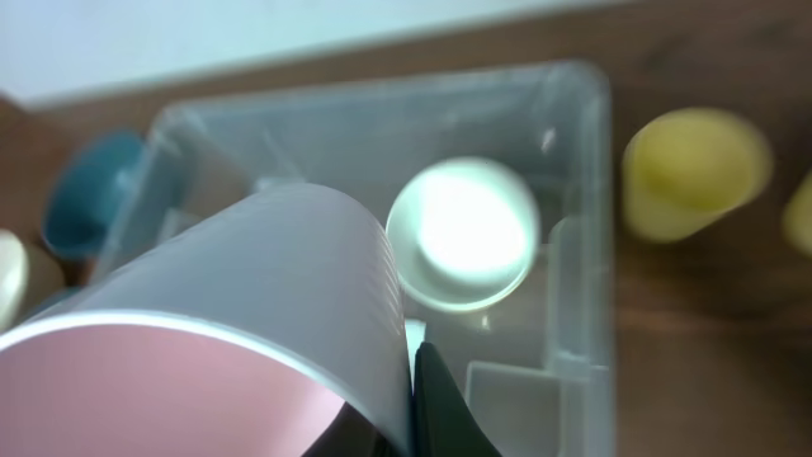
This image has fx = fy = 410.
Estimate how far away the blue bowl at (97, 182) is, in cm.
50.2
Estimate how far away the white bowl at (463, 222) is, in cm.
33.3
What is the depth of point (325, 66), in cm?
54.8
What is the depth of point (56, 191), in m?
0.52
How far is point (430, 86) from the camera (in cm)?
29.9
